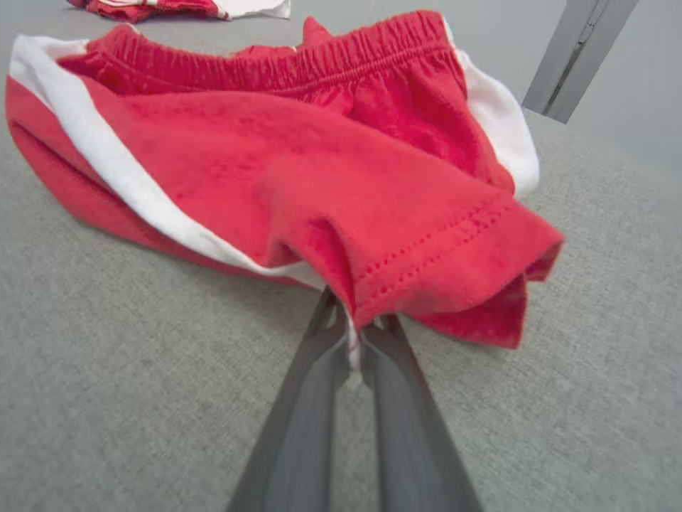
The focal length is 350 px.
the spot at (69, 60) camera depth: 15.9 centimetres
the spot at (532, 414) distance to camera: 12.0 centimetres
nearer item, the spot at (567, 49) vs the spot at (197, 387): the spot at (197, 387)
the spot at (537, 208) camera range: 18.9 centimetres
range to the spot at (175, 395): 11.9 centimetres
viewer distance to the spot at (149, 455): 10.8 centimetres
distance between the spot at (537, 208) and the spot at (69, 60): 24.6 centimetres
